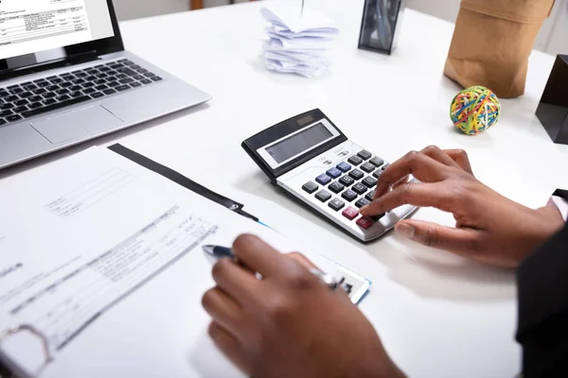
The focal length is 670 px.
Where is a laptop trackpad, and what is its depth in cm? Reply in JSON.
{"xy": [77, 124], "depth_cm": 70.8}
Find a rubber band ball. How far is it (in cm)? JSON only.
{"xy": [475, 110], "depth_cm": 78.5}
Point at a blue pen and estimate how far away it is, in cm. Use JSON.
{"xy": [229, 253], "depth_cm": 54.9}
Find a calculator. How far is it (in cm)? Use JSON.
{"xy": [324, 171], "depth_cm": 66.9}
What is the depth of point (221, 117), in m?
0.79
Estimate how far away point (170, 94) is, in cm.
78.9
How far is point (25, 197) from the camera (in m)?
0.61
